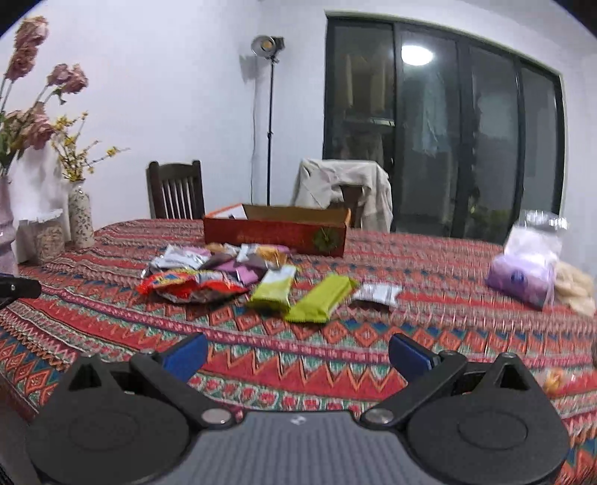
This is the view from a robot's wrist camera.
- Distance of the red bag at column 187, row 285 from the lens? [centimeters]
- Roughly 35.9 cm
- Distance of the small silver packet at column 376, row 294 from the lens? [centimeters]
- Roughly 37.9 cm
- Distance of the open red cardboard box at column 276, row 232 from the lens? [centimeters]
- Roughly 58.1 cm
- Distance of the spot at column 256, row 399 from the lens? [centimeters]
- Roughly 21.5 cm
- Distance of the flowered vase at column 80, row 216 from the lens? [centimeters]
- Roughly 56.0 cm
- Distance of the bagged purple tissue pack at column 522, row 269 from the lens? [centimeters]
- Roughly 38.3 cm
